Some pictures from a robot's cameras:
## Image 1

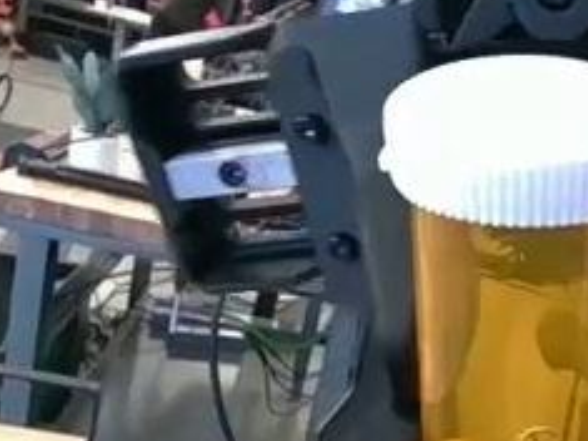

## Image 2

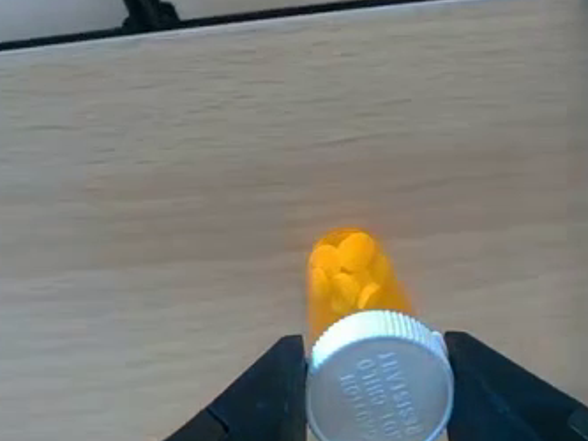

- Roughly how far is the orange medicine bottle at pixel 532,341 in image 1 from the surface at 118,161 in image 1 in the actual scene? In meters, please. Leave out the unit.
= 1.73
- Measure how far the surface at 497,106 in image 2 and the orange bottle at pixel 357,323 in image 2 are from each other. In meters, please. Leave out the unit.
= 0.09
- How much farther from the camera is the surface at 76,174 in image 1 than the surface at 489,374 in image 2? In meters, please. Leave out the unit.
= 1.58
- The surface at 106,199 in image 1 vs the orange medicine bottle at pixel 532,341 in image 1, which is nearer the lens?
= orange medicine bottle at pixel 532,341 in image 1
